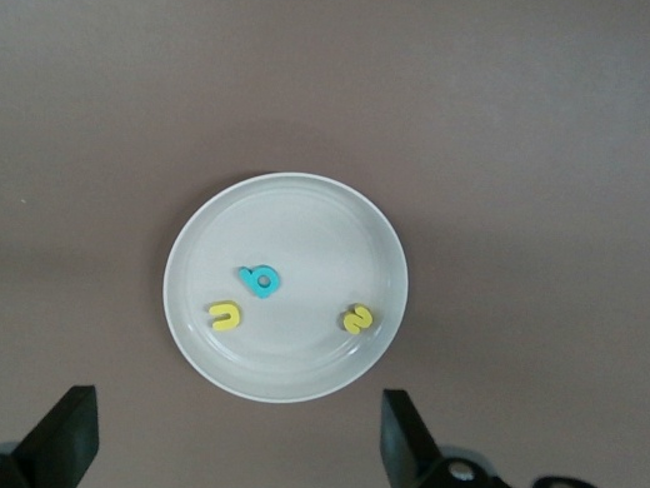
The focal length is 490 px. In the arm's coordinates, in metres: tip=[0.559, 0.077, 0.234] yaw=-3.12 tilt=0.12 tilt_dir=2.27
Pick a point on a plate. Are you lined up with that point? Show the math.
Plate: at (331, 249)
Going straight down, the gripper lands at: (237, 236)
Offset right in the image ≈ 0.078 m
Offset up in the image ≈ -0.014 m
Image right, in the arm's axes = (cos(yaw), sin(yaw)) = (cos(-3.12), sin(-3.12)) = (-1.000, -0.022)
Image up, in the arm's axes = (-sin(yaw), cos(yaw)) = (0.022, -1.000)
Move = offset right × image right + offset up × image up = 0.078 × (-1.000, -0.022) + (-0.014) × (0.022, -1.000) = (-0.078, 0.012) m
Goal = tip + move = (0.559, 0.077) + (-0.078, 0.012) = (0.481, 0.089) m
Length of the move = √((-0.078)² + 0.012²) = 0.079 m
Lined up (within 0.02 m)? 0.079 ≥ 0.02, so no
